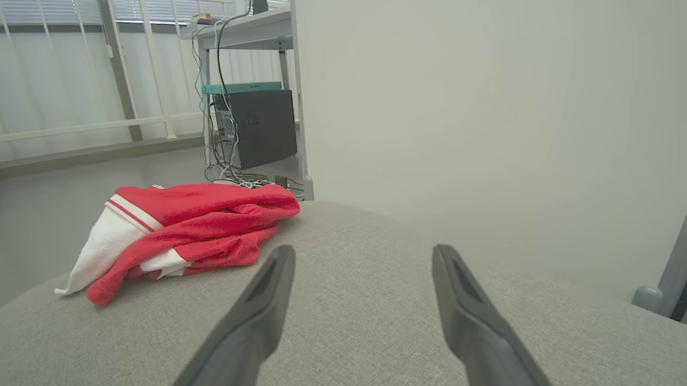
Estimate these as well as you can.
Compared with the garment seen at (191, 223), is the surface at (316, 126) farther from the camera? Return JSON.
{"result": true}
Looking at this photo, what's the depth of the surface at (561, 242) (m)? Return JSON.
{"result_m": 0.626}
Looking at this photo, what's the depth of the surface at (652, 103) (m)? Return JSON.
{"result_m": 0.494}
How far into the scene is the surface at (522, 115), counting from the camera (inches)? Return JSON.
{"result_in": 25.1}
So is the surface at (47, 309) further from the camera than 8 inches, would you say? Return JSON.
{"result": true}
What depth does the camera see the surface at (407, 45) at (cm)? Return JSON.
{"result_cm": 79.6}
